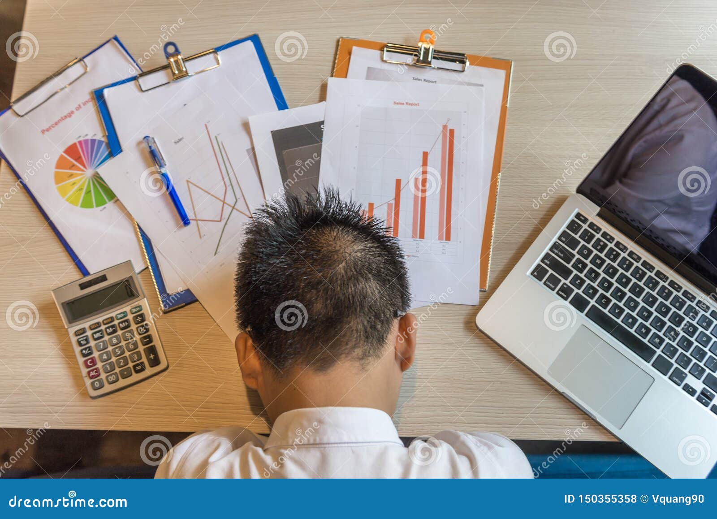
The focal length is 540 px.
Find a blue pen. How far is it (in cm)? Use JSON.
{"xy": [166, 178], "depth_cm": 71.2}
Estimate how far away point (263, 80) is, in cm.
73.3
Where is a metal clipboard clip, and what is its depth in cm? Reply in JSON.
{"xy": [176, 67], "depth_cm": 72.6}
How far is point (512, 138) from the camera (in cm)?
73.6
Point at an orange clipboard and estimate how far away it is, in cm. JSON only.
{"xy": [451, 64], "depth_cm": 73.9}
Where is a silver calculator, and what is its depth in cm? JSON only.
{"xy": [111, 330], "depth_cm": 68.2}
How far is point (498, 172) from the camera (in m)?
0.730
